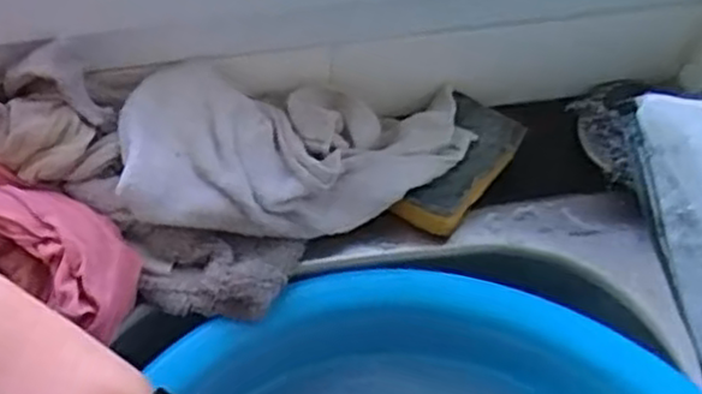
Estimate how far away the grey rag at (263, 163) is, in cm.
53.3
